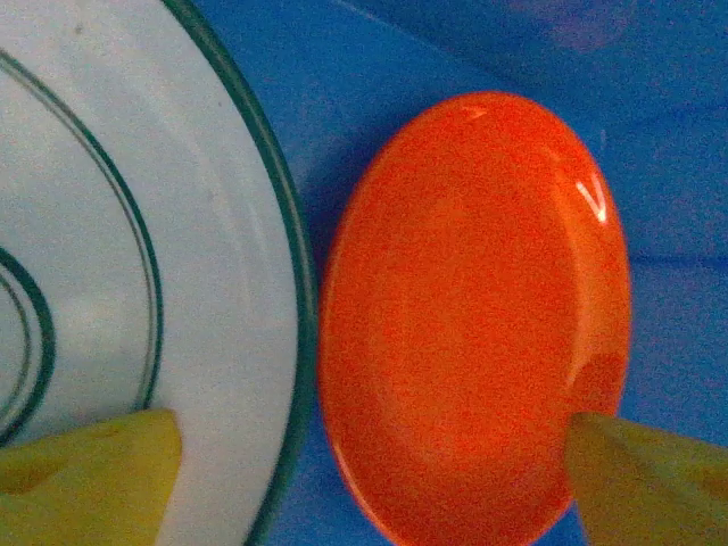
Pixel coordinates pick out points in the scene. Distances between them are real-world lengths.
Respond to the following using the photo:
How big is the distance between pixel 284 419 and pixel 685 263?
0.17m

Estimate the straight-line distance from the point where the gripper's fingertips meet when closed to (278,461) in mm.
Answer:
22

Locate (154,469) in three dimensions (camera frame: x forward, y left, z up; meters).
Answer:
(0.083, 0.039, -0.037)

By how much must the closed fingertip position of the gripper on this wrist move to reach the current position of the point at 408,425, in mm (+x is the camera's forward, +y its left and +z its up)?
(43, -13, -13)

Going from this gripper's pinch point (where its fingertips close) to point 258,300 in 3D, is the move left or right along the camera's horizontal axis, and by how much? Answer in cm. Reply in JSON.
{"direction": "left", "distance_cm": 2.4}

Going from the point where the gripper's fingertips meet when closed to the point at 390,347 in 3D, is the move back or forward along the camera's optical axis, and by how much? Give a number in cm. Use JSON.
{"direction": "forward", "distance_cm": 3.8}

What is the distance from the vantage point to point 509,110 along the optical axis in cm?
13.9

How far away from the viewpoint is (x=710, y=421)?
0.16 metres

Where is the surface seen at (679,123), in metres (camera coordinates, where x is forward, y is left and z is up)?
(0.170, -0.122, 0.058)

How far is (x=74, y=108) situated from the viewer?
77 mm

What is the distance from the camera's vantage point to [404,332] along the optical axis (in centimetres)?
13.4

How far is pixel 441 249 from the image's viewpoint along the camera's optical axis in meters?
0.14

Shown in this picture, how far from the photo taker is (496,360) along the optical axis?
159 mm

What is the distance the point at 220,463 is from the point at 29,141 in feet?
0.23

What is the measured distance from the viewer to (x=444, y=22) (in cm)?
12.5

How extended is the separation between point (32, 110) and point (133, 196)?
20mm

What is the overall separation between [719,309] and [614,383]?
4.7 centimetres

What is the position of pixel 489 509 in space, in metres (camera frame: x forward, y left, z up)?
(0.150, -0.043, -0.081)

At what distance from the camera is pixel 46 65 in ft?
0.24

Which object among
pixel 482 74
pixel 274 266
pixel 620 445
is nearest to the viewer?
pixel 620 445

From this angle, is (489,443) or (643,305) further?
(643,305)

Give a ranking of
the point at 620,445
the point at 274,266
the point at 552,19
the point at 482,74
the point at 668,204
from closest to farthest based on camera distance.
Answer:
the point at 620,445 < the point at 274,266 < the point at 552,19 < the point at 482,74 < the point at 668,204

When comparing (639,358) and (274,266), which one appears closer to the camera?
(274,266)

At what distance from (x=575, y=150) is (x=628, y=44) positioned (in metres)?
0.04

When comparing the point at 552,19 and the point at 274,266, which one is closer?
the point at 274,266

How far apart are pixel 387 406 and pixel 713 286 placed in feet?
0.44

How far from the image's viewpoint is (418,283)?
13.6cm
